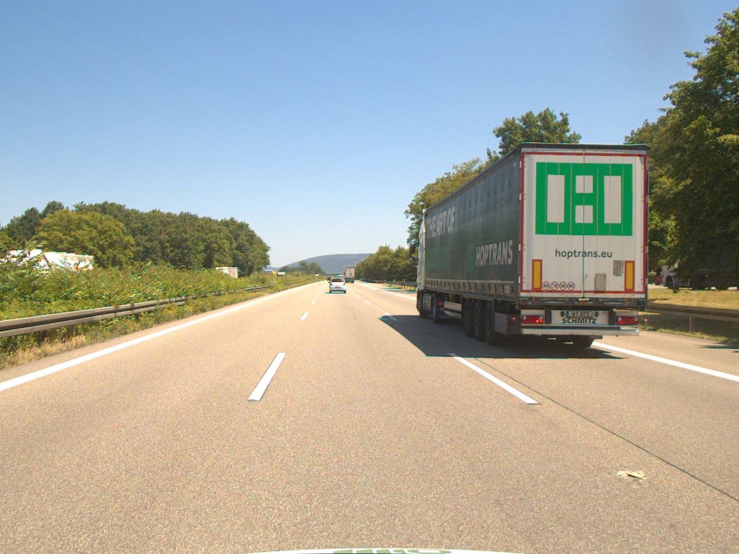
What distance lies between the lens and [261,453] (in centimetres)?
658

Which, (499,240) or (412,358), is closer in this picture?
(412,358)

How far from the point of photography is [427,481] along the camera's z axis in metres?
5.71

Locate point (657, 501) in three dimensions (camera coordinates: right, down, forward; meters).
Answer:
(1.98, 1.47, 5.19)

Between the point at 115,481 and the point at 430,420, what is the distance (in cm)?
357

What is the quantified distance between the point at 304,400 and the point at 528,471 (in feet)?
12.9

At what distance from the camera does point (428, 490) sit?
551cm

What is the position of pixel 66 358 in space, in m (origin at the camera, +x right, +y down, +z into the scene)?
(-5.80, 1.48, 14.14)

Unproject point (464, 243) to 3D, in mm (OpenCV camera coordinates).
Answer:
(2597, -874, 20507)

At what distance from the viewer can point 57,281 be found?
62.2ft

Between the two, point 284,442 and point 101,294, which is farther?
point 101,294

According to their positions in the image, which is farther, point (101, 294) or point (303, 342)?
point (101, 294)

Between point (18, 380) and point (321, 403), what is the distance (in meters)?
5.04

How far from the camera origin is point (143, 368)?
1261cm

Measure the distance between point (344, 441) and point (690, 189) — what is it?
1101 inches

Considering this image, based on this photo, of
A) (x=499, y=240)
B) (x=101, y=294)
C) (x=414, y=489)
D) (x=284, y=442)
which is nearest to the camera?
(x=414, y=489)

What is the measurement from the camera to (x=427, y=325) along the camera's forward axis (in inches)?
960

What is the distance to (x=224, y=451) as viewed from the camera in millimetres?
6584

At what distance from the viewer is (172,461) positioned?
623 centimetres

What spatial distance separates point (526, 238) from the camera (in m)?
14.0

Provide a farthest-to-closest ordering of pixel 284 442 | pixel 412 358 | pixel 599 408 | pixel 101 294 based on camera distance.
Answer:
pixel 101 294
pixel 412 358
pixel 599 408
pixel 284 442

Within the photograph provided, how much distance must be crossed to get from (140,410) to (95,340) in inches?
419

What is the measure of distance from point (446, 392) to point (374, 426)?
8.23 feet
